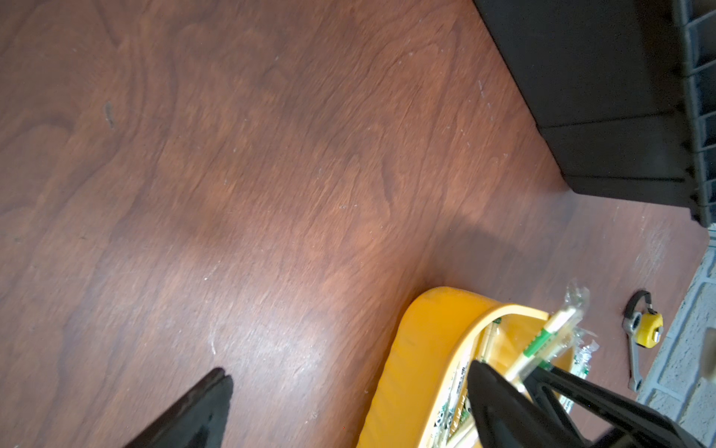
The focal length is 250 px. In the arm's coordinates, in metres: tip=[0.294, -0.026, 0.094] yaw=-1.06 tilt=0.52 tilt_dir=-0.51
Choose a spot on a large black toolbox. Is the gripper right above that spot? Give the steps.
Large black toolbox: at (612, 64)
Spot straight below the gripper: (300, 286)
Error right in the picture ≈ 0.186 m
Error up in the picture ≈ 0.131 m
Picture right, in the arm's axes = (cos(yaw), sin(yaw)) = (cos(-1.06), sin(-1.06)) = (0.489, -0.872)
Picture up, in the arm's axes = (-sin(yaw), cos(yaw)) = (0.872, 0.489)
Move = error right * picture right + error up * picture up = 0.186 * (0.489, -0.872) + 0.131 * (0.872, 0.489) = (0.205, -0.098) m
Target = tip + move = (0.294, -0.026) + (0.205, -0.098) = (0.499, -0.124) m
Length of the move = sqrt(0.205^2 + (-0.098)^2) = 0.227 m
Lined up (within 0.02 m)? 0.227 >= 0.02, so no
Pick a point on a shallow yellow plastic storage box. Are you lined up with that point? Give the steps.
Shallow yellow plastic storage box: at (446, 318)
Spot straight below the gripper: (300, 286)
Error right in the picture ≈ 0.089 m
Error up in the picture ≈ -0.022 m
Picture right, in the arm's axes = (cos(yaw), sin(yaw)) = (cos(-1.06), sin(-1.06)) = (0.489, -0.872)
Picture up, in the arm's axes = (-sin(yaw), cos(yaw)) = (0.872, 0.489)
Move = error right * picture right + error up * picture up = 0.089 * (0.489, -0.872) + (-0.022) * (0.872, 0.489) = (0.024, -0.088) m
Target = tip + move = (0.294, -0.026) + (0.024, -0.088) = (0.318, -0.114) m
Length of the move = sqrt(0.024^2 + (-0.088)^2) = 0.091 m
Lined up (within 0.02 m)? 0.091 >= 0.02, so no
